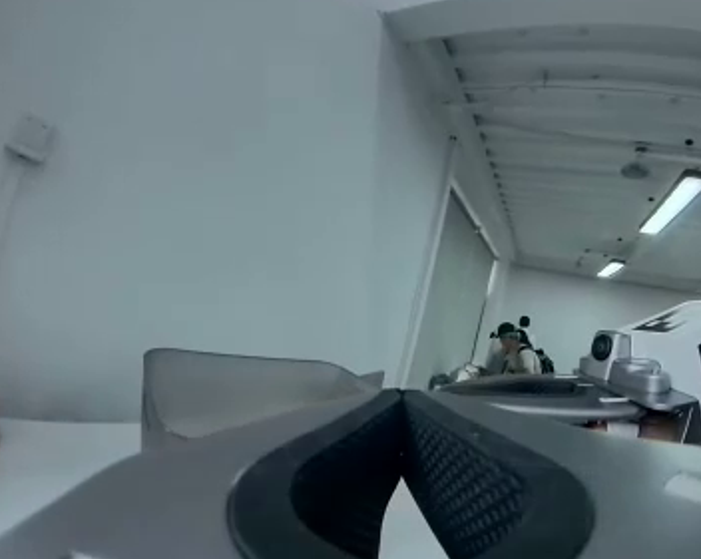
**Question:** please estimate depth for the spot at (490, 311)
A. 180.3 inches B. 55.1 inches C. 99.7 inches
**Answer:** A

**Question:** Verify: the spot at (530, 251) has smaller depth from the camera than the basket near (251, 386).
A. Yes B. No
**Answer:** B

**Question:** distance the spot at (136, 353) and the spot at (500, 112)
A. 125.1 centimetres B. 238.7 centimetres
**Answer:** B

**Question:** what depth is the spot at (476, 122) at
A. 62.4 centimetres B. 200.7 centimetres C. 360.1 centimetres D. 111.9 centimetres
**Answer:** B

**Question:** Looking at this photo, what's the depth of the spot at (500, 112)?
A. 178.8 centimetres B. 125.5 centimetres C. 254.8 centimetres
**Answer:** A

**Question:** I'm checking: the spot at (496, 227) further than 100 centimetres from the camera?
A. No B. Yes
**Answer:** B

